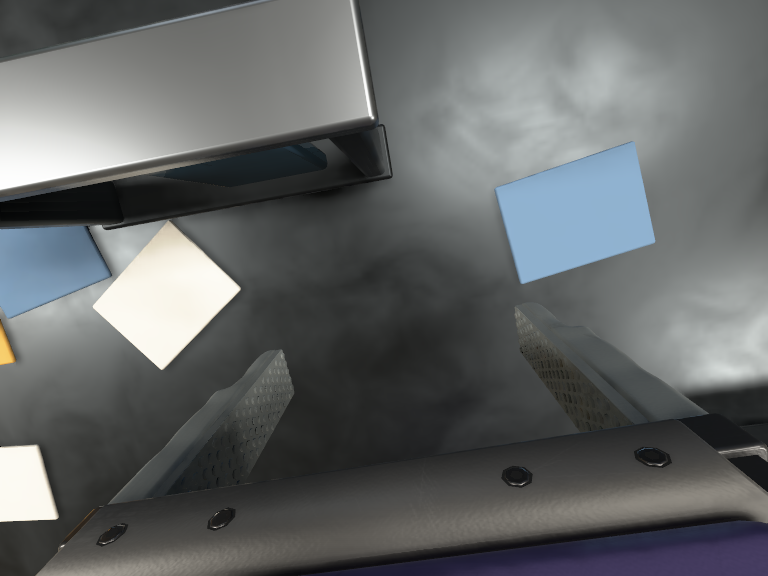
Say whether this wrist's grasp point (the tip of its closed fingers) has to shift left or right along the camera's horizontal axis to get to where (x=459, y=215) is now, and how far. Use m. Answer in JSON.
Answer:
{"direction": "right", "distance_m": 0.037}

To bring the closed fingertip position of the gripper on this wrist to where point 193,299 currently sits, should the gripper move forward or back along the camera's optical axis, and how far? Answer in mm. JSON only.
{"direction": "forward", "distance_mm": 60}

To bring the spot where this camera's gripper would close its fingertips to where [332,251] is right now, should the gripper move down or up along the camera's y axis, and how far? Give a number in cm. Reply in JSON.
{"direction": "up", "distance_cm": 5.2}

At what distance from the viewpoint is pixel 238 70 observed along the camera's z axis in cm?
8.5

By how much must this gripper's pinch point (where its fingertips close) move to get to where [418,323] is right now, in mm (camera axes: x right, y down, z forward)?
(14, -8, 59)

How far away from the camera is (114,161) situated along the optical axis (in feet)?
0.297

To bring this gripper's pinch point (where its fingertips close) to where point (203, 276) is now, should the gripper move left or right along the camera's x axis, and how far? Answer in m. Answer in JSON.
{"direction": "left", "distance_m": 0.120}

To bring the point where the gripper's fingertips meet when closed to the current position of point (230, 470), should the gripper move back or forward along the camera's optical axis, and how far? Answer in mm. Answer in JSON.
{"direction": "back", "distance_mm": 59}

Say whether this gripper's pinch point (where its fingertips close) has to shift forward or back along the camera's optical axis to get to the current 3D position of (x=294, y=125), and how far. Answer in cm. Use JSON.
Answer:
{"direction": "back", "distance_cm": 9.6}

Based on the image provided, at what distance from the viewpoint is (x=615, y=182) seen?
8.59 inches

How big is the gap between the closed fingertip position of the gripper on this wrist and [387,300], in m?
0.062

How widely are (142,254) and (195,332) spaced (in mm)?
58

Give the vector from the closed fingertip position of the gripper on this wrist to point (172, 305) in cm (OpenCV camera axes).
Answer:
(-14.2, -1.9, 6.2)

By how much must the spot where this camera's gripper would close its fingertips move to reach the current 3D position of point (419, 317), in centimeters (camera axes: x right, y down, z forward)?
(1.5, -1.1, 5.9)

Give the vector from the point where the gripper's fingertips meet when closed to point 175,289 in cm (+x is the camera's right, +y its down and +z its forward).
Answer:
(-13.9, -2.9, 6.0)

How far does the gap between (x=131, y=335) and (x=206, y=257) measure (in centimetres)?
7.5

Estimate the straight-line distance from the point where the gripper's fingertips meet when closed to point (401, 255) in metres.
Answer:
0.072

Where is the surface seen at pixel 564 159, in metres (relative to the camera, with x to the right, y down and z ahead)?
(0.103, -0.073, 0.220)

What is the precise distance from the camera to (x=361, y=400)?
0.254 m

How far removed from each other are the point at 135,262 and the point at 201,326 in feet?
0.184
